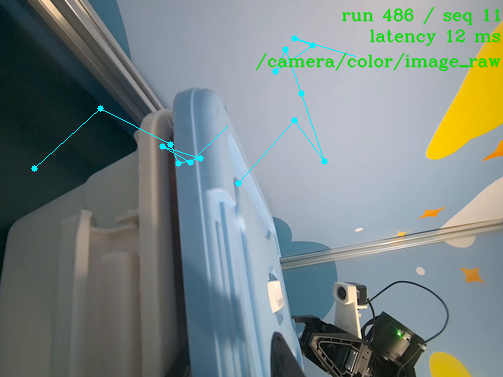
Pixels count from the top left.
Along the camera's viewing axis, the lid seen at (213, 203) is 0.09m out.
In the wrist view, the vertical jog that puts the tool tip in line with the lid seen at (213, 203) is 0.05m up.
